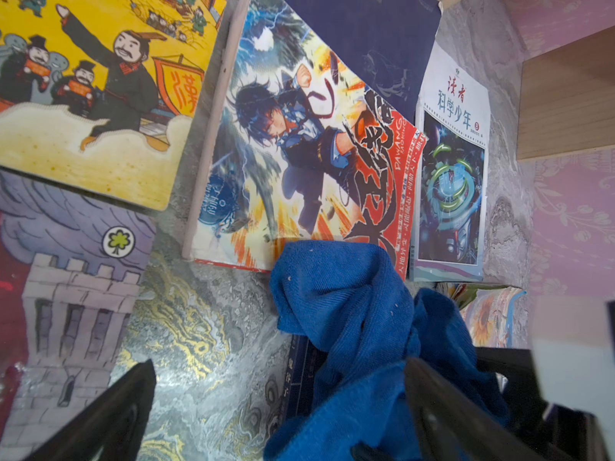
the cloth seen at (345, 301) lateral displacement from the gripper axis	Right by 2in.
lateral and vertical end effector move to the cover seen at (452, 114)	Right by 9in; up by 2in.
end effector to the cover seen at (452, 114) axial	12in.
tip-to-book seen at (311, 149) offset	Right by 1in; up by 2in; forward by 5in.
camera depth of the cloth seen at (345, 301)	7in.
